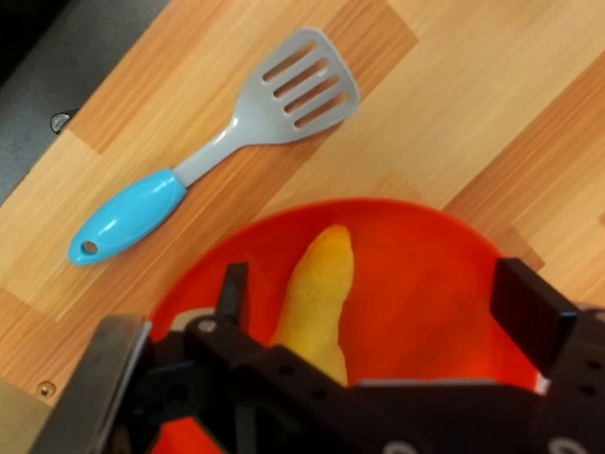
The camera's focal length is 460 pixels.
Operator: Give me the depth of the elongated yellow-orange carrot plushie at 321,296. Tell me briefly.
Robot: 7.4in from the camera.
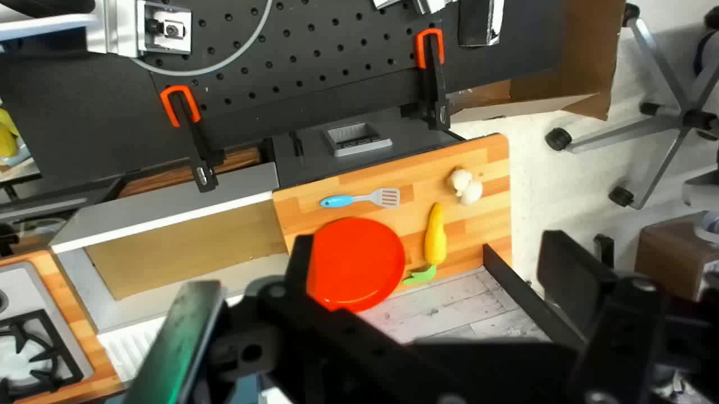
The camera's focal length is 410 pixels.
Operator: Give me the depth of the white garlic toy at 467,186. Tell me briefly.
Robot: 27.9in from the camera.
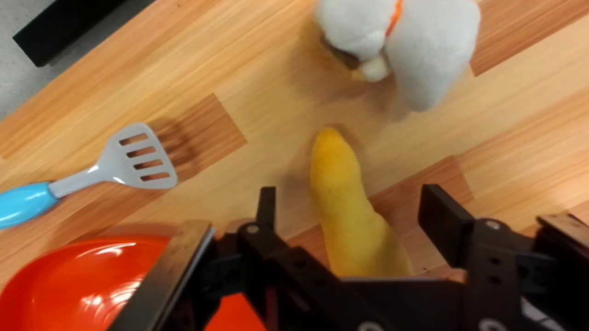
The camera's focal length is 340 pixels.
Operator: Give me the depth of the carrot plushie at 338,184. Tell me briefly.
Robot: 6.5in from the camera.
